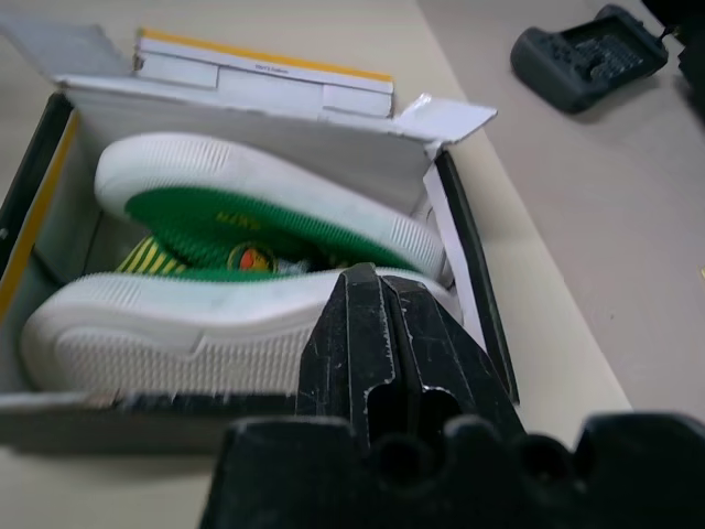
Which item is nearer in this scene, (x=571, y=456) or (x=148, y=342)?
(x=571, y=456)

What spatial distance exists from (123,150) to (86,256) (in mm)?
55

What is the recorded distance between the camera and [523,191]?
321 millimetres

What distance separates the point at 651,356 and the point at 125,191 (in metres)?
0.31

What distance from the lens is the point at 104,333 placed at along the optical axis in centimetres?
14.8

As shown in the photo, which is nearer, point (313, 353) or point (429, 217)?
point (313, 353)

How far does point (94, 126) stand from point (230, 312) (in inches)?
4.81

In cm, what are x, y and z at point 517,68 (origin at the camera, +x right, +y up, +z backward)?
(15.7, 18.0, -39.7)

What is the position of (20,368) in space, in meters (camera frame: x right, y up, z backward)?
(-0.113, -0.036, -0.149)

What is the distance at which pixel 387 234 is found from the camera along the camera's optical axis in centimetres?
19.6

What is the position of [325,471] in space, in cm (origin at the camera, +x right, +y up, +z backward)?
(-0.3, -2.5, -5.2)

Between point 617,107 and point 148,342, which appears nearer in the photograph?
point 148,342

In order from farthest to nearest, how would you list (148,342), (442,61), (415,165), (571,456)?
(442,61) > (415,165) > (148,342) > (571,456)

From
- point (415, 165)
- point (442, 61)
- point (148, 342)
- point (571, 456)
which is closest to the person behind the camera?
point (571, 456)

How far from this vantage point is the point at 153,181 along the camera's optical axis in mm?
181

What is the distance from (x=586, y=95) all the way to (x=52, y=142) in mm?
400

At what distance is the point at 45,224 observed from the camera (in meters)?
0.17

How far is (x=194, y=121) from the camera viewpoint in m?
0.20

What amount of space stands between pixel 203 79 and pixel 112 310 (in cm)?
19.3

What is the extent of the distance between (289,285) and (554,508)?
124 mm

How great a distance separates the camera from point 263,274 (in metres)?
0.18

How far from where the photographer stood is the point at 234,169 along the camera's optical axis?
18.2 cm

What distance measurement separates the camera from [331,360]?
67 mm
